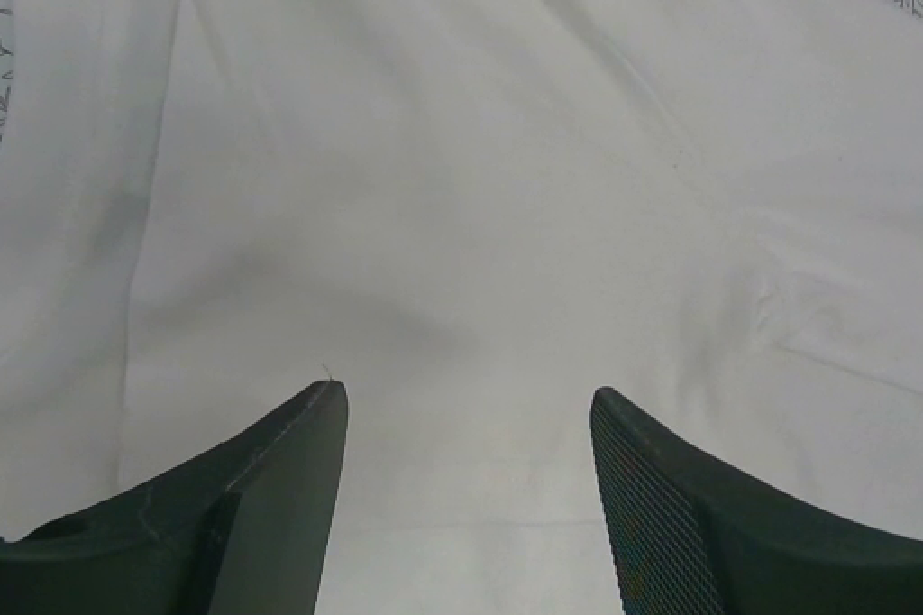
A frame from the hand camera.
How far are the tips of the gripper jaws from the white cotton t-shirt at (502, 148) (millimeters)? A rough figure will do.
90
